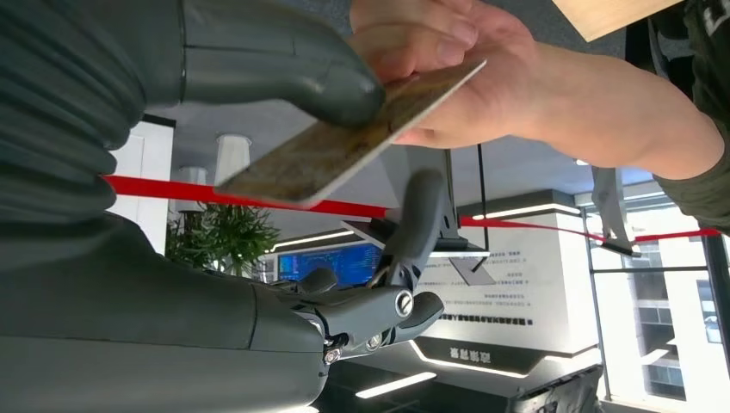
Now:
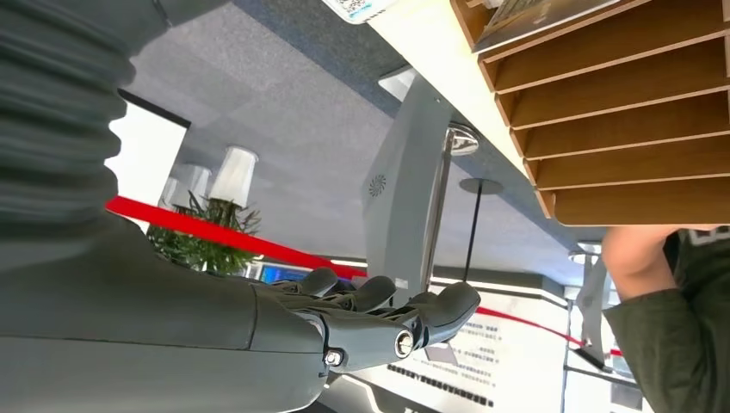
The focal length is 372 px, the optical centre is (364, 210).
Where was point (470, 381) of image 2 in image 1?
[505, 307]
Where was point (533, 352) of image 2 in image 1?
[559, 264]
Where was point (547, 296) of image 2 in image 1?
[560, 208]
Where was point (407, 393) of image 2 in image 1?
[450, 335]
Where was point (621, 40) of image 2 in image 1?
out of view
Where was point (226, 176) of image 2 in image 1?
[225, 168]
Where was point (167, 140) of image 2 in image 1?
[158, 147]
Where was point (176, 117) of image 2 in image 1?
[160, 119]
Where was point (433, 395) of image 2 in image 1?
[474, 329]
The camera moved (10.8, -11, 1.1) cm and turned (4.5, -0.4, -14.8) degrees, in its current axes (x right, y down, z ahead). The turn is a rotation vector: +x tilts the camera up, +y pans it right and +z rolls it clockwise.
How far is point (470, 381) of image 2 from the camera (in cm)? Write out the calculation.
In image 1: (505, 307)
Lens distortion: small
Without the rotation = (505, 307) rotated by (-4.5, 0.4, 14.8) degrees = (478, 373)
Parallax in x = 478 - 470 = 8 px, too small to triangulate
Depth by eye ≈ 516.5 cm
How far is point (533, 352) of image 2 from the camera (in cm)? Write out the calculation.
In image 1: (559, 264)
Lens distortion: small
Without the rotation = (559, 264) rotated by (-4.5, 0.4, 14.8) degrees = (542, 344)
Parallax in x = 542 - 533 = 9 px, too small to triangulate
Depth by eye ≈ 479.4 cm
